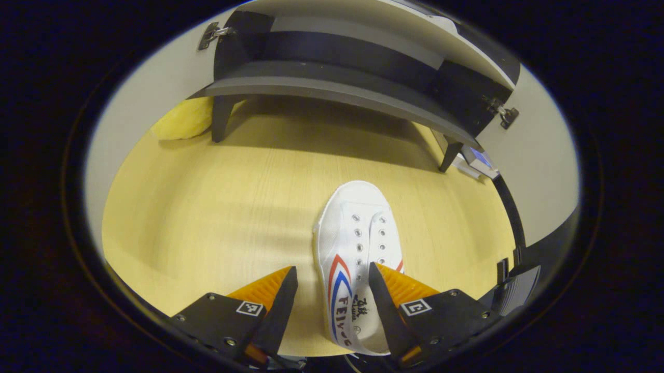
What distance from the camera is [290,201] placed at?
0.666 ft

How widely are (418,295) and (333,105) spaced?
16.73 inches

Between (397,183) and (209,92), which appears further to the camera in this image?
(397,183)

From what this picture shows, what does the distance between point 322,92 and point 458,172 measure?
15.73 inches

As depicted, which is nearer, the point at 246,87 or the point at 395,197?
the point at 246,87

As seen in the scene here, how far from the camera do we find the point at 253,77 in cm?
14.8

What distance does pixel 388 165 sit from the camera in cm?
28.2

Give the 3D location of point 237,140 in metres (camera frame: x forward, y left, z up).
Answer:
(0.239, 0.159, 0.094)

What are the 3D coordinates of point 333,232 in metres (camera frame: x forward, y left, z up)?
(0.154, -0.003, -0.048)

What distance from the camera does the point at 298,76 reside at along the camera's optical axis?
6.52 inches

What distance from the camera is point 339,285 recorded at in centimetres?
12.3

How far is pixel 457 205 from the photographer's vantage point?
0.274 meters

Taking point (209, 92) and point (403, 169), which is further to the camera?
point (403, 169)

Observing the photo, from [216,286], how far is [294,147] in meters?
0.251

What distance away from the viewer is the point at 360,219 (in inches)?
6.50

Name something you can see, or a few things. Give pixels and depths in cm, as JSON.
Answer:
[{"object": "wooden table", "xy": [223, 207], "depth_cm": 17.6}, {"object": "shoe cabinet", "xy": [332, 93], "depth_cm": 16.0}, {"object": "white shoe", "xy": [358, 233], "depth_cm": 15.5}]

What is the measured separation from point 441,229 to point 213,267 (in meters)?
0.336

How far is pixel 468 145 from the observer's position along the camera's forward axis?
8.55 inches
